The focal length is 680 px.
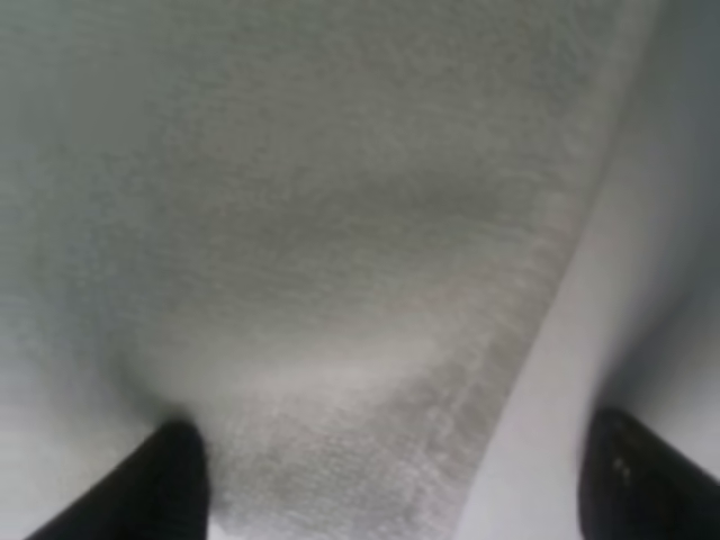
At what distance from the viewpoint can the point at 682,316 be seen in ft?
0.350

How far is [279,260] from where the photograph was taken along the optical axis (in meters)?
0.106

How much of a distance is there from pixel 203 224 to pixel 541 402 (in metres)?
0.063

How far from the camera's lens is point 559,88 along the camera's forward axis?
9.3 centimetres

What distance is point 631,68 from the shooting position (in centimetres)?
9.1

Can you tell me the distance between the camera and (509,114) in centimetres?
9.4

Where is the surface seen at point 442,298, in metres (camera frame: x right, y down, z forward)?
(0.013, 0.005, 0.107)

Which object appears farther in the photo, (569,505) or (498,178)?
(569,505)

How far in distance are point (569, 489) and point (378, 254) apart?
57 millimetres

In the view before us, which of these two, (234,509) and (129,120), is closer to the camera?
(129,120)

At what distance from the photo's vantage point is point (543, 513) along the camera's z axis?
0.126 metres

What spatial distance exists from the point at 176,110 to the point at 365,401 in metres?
0.056

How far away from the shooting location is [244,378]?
0.116 metres

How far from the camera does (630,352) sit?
0.110 meters

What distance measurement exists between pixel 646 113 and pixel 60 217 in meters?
0.086

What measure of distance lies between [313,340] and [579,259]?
0.044 m

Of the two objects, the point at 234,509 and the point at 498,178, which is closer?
the point at 498,178

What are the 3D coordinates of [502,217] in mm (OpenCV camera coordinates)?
(21, -7, 101)

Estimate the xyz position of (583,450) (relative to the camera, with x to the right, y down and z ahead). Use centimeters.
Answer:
(3.9, 3.2, 11.9)

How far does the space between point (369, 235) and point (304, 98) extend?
22 mm

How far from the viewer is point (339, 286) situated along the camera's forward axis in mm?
107
